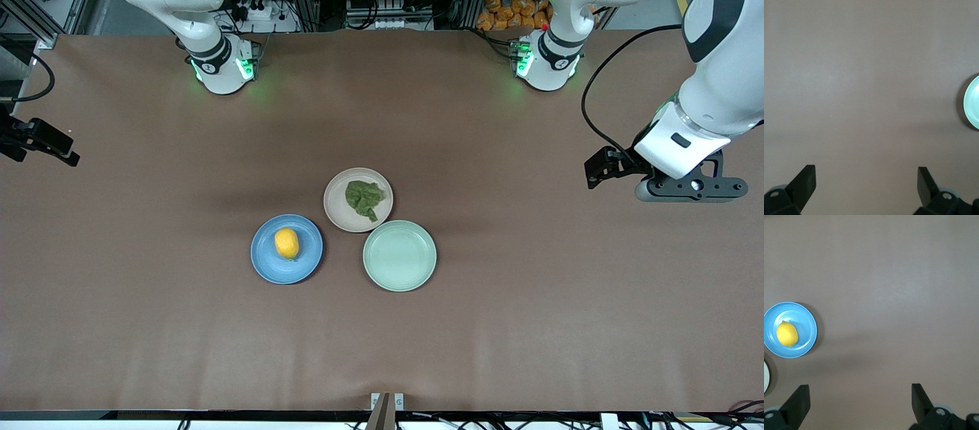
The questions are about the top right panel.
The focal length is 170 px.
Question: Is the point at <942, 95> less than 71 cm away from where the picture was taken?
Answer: Yep.

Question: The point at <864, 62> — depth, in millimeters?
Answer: 558 mm.

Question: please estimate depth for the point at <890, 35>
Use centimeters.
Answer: 54.5 cm.

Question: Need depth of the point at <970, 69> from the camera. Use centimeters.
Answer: 54.2 cm.

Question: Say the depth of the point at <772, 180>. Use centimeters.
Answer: 61.9 cm.

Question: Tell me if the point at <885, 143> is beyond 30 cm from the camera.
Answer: Yep.

